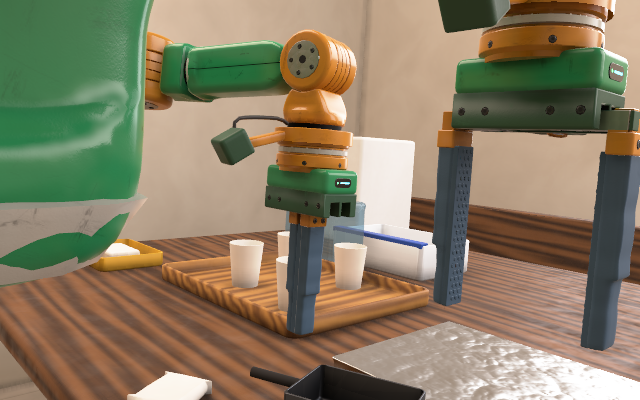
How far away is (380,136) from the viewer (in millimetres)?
3370

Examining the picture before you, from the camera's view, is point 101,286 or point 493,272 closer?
point 101,286

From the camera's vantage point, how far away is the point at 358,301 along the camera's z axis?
3.603 feet

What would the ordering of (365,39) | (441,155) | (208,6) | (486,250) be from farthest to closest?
(365,39) → (208,6) → (486,250) → (441,155)

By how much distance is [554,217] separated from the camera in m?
2.12

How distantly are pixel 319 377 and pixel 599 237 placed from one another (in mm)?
445

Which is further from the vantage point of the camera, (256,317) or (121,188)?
(256,317)

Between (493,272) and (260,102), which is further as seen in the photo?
(260,102)

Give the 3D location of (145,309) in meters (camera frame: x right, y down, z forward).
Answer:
(-0.323, 0.203, 0.999)

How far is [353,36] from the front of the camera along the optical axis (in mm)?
3381

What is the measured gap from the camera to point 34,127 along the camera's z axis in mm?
153

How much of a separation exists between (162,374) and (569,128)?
2.065 ft

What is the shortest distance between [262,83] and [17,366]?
91.15 inches

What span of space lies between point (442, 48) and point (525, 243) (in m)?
1.31

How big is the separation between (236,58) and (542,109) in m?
0.30

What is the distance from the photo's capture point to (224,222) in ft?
9.47

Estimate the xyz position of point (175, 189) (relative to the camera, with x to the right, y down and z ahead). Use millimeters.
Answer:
(-717, -52, 2672)

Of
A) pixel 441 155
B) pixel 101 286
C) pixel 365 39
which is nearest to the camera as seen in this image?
pixel 441 155

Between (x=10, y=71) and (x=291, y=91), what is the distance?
32.2 centimetres

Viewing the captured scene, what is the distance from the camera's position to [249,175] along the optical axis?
296.2 centimetres

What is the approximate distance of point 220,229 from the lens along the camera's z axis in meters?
2.87

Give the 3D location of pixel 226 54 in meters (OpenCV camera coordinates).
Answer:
(-0.086, -0.134, 0.496)

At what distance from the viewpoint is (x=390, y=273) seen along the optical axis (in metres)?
1.40
